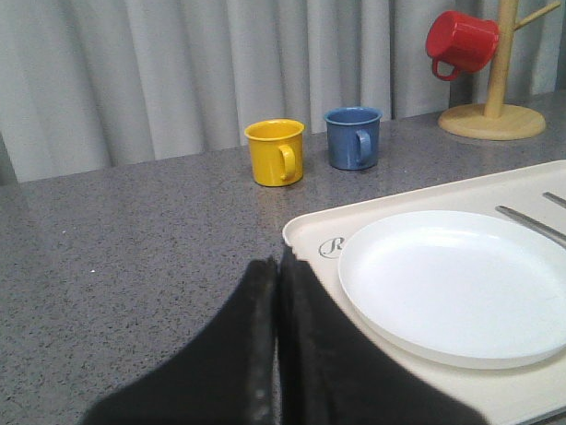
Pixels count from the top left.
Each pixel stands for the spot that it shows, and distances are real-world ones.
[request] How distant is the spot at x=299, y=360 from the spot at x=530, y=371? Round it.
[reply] 28 cm.
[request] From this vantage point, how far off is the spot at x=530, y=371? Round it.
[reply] 30 cm.
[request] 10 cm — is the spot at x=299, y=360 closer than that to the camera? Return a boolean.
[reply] True
